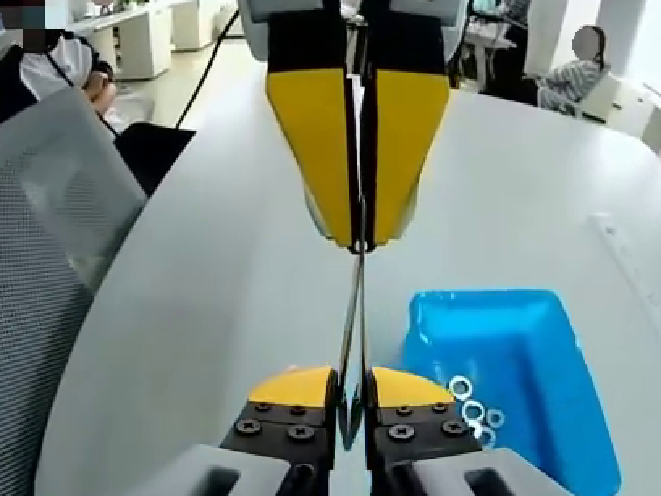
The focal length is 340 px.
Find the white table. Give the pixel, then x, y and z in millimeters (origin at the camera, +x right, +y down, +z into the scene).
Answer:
(209, 307), at (-97, 49, 260)

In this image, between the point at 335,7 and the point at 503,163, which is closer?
the point at 335,7

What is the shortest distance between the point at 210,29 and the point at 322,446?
467.3 centimetres

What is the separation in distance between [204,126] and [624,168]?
2.748 feet

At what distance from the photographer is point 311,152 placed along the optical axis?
82mm

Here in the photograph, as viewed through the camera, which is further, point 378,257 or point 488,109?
point 488,109

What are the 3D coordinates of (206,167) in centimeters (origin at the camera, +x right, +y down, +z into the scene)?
(-15.6, -9.7, 39.7)

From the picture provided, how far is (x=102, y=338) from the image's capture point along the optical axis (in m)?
0.224

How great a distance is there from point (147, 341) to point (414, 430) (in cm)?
22.7

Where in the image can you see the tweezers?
(354, 323)

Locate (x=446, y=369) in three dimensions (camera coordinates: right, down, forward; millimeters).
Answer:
(84, 91, 232)

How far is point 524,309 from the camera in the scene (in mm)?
229

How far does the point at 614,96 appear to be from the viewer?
7.877 feet

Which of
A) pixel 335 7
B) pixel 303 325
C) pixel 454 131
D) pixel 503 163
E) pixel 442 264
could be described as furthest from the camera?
pixel 454 131

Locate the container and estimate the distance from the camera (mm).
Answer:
[522,362], 232 mm

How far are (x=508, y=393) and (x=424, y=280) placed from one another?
125 mm

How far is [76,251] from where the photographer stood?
0.869 ft

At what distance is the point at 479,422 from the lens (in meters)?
0.199

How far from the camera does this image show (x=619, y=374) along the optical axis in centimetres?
21.6

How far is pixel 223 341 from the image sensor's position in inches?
9.45
